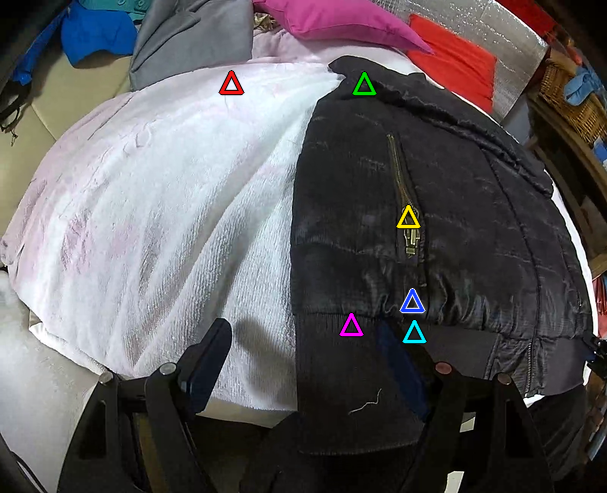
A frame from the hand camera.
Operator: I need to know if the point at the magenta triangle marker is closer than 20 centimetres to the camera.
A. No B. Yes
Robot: B. Yes
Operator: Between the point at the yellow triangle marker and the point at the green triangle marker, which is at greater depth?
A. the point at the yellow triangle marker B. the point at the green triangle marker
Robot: B. the point at the green triangle marker
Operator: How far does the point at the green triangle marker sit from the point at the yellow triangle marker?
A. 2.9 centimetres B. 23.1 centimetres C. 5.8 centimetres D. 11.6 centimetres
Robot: B. 23.1 centimetres
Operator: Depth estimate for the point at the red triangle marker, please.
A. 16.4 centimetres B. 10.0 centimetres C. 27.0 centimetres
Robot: C. 27.0 centimetres
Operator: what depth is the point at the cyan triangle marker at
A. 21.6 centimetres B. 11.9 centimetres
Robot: B. 11.9 centimetres
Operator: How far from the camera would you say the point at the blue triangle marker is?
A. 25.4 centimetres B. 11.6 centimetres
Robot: B. 11.6 centimetres
